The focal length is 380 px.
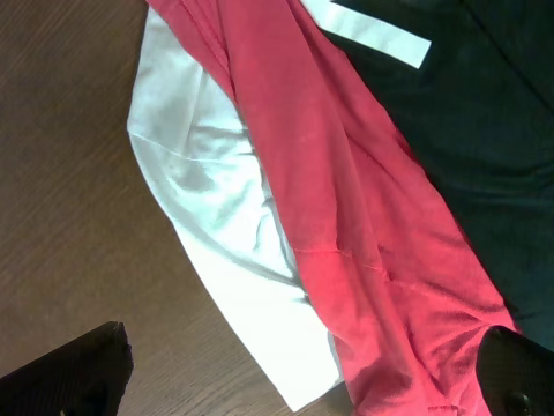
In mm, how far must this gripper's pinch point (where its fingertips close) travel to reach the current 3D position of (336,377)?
178

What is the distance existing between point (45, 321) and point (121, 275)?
0.247ft

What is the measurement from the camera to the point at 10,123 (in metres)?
0.267

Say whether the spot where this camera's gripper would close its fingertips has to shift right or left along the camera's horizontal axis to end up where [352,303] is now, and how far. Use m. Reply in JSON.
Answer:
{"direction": "right", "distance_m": 0.040}

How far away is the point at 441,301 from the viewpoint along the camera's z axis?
8.54 inches

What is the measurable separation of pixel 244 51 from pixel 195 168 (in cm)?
7.6

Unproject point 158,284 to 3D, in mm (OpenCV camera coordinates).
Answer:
(-81, 53, 266)

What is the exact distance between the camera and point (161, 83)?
0.769 ft

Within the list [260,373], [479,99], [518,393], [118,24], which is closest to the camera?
[518,393]

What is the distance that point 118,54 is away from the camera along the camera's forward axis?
24.4cm

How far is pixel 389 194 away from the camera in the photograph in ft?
0.715

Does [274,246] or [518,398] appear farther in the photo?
[274,246]

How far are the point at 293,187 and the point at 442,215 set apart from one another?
88 millimetres

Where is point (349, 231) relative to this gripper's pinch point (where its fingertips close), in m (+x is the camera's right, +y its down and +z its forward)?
(0.036, -0.021, 0.121)

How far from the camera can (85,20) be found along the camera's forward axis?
24.4 centimetres

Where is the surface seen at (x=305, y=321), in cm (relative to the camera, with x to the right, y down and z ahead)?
(1.9, 7.5, 24.6)

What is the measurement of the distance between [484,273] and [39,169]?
0.297 meters

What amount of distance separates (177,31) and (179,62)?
0.018 meters

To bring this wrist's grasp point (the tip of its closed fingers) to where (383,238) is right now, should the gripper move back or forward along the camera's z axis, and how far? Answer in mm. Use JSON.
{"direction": "forward", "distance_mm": 126}

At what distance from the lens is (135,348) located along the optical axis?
0.913ft

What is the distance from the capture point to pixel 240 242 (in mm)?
244

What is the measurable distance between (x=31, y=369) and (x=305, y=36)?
7.92 inches

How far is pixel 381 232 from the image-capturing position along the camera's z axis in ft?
0.724

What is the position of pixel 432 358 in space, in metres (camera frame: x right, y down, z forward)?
(0.096, 0.093, 0.224)

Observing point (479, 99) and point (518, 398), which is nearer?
point (518, 398)

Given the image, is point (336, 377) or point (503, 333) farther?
point (336, 377)

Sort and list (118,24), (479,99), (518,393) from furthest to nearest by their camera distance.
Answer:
(118,24) → (479,99) → (518,393)
